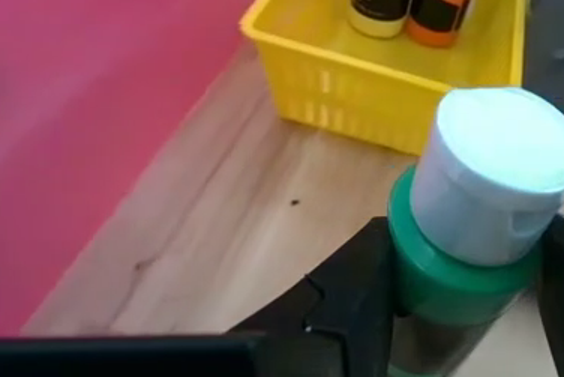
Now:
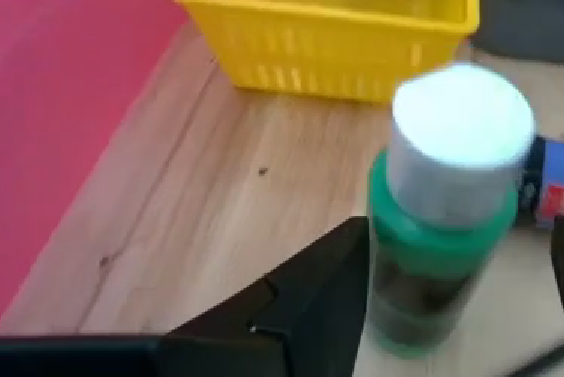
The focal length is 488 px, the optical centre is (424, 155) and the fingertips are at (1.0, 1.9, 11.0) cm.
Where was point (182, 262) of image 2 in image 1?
[211, 276]
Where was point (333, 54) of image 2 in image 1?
[375, 103]
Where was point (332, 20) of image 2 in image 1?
[377, 74]
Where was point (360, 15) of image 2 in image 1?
[403, 73]
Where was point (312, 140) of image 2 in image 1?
[344, 180]
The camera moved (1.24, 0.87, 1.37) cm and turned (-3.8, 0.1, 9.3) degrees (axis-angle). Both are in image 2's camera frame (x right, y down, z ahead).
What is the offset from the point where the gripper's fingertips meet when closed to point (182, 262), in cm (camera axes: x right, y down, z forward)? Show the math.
Match in image 1: (211, 276)
Lens distortion: small
Without the rotation = (211, 276) rotated by (3.8, -0.1, -9.3) degrees = (233, 275)
Parallax in x = 233 - 182 = 51 px
Pixels from centre = 233 - 424 = -191 px
Depth = (focal length × move right - pixels from centre × move ahead) / parallax = (488 × 1.24 - (-191) × 1.37) / 51 = (605.12 - (-261.67)) / 51 = 866.79 / 51 = 17.0 cm
Right of the camera = (x - centre x) × depth / focal length = (182 - 424) × 17.0 / 488 = -8.4 cm
Down from the camera = (y - centre y) × depth / focal length = (262 - 155) × 17.0 / 488 = 3.7 cm
Offset = (right, down, depth) - fingertips = (-8.4, 3.7, 17.0) - (1.0, 1.9, 11.0) = (-9.4, 1.8, 6.0) cm
Would the fingertips close on that exact spot? no
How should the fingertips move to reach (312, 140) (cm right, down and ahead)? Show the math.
Match in image 1: (344, 180)
Lens distortion: small
Without the rotation = (344, 180) rotated by (3.8, -0.1, -9.3) degrees = (346, 160)
Parallax in x = 346 - 312 = 34 px
Pixels from centre = 346 - 424 = -78 px
Depth = (focal length × move right - pixels from centre × move ahead) / parallax = (488 × 1.24 - (-78) × 1.37) / 34 = (605.12 - (-106.86)) / 34 = 711.98 / 34 = 20.9 cm
Right of the camera = (x - centre x) × depth / focal length = (312 - 424) × 20.9 / 488 = -4.8 cm
Down from the camera = (y - centre y) × depth / focal length = (140 - 155) × 20.9 / 488 = -0.6 cm
Offset = (right, down, depth) - fingertips = (-4.8, -0.6, 20.9) - (1.0, 1.9, 11.0) = (-5.8, -2.5, 9.9) cm
Would the fingertips close on that exact spot? no
